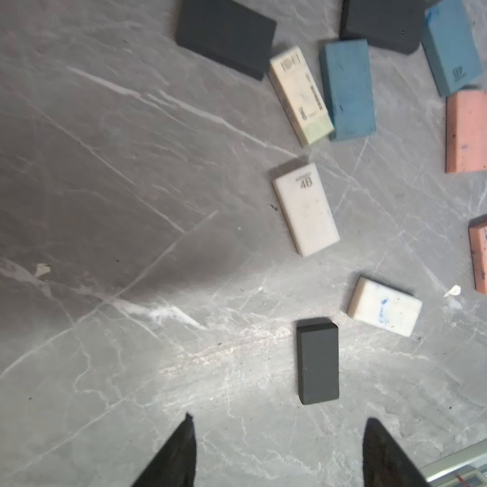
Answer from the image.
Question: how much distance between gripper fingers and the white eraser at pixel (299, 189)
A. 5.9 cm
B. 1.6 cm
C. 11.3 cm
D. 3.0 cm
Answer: C.

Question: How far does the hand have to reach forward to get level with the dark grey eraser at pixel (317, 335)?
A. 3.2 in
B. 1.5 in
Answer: A.

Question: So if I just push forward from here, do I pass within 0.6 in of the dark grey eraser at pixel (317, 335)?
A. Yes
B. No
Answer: B.

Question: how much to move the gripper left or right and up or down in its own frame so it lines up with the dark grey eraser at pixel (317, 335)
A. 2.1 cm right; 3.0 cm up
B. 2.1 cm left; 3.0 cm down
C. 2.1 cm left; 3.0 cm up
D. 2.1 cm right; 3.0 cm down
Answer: D.

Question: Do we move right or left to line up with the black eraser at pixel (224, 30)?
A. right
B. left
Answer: B.

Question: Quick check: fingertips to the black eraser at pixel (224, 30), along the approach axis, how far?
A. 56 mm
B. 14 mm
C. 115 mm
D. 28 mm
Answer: C.

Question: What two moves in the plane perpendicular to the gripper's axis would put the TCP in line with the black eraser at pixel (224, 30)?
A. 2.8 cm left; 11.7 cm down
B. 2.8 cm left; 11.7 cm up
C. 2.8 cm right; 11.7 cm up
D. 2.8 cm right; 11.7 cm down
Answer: B.

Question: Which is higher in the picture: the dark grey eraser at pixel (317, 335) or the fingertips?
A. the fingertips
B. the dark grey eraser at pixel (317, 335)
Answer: B.

